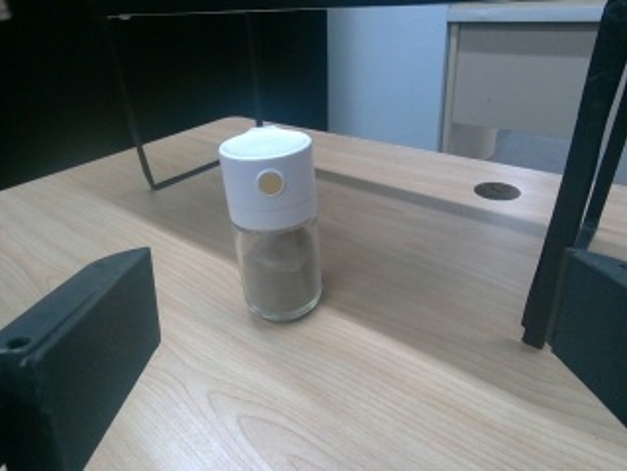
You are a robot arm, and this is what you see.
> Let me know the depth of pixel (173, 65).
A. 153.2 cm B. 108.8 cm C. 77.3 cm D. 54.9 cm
B
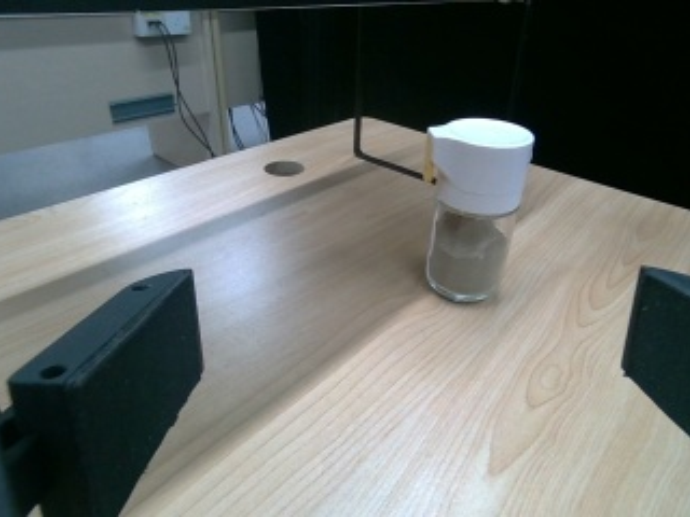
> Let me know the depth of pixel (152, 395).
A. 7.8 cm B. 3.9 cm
A
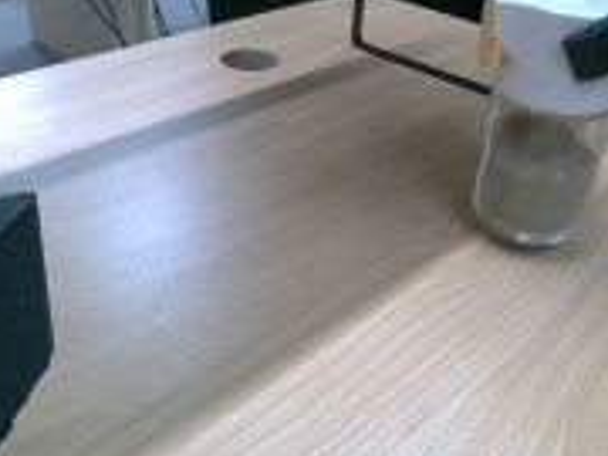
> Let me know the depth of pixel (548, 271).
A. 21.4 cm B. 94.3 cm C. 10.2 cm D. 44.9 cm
D
